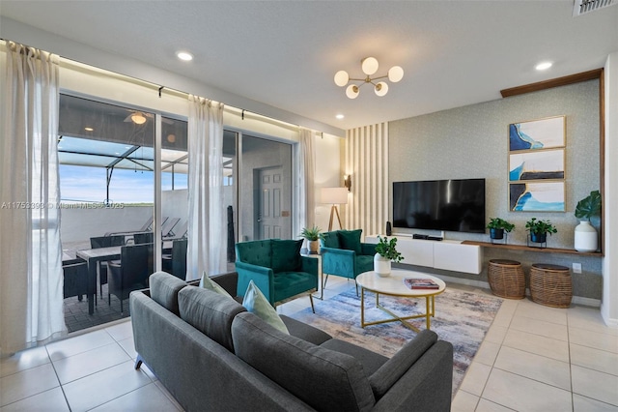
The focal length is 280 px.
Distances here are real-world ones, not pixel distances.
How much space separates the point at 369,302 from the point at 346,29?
3077mm

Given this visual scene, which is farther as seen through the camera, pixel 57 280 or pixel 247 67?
pixel 247 67

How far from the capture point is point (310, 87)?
365cm

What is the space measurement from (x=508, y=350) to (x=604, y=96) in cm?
306

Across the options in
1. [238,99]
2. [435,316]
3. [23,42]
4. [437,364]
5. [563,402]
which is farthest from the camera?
[238,99]

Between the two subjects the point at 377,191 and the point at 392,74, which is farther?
the point at 377,191

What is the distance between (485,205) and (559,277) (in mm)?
1271

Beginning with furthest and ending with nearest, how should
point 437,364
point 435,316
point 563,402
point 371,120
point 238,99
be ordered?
1. point 371,120
2. point 238,99
3. point 435,316
4. point 563,402
5. point 437,364

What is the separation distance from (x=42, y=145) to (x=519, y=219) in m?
5.64

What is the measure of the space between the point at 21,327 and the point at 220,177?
234 centimetres

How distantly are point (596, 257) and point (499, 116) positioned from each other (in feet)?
7.18

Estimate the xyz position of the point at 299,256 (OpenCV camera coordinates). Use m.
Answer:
(-0.12, 0.66, 3.59)

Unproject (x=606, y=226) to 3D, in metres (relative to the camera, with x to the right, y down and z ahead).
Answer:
(3.18, 0.22, 2.95)

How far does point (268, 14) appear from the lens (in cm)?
225

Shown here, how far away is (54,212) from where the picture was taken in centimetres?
256

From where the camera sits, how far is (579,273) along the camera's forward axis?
3518 millimetres

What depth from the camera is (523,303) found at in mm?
3559

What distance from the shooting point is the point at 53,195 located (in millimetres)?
2555

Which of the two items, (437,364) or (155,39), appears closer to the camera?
(437,364)

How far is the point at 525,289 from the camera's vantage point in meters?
3.82

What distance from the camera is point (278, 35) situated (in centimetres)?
252

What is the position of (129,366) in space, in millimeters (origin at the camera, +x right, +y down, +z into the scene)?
(-1452, 1295, 2240)

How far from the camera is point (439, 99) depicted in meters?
4.06
